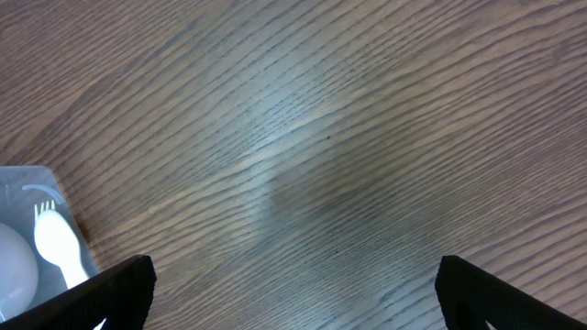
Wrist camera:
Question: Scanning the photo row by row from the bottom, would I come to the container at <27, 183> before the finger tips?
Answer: no

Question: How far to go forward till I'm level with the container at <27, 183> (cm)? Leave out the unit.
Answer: 16.3

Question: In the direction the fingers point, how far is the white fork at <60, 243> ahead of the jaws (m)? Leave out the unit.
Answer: 0.130

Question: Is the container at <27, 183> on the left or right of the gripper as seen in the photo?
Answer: left

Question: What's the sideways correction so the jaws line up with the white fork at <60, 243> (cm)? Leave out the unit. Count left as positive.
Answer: 20.1

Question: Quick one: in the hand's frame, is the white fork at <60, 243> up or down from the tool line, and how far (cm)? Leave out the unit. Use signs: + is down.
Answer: 9.8

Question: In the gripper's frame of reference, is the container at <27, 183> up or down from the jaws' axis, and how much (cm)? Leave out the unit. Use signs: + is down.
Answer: 5.7

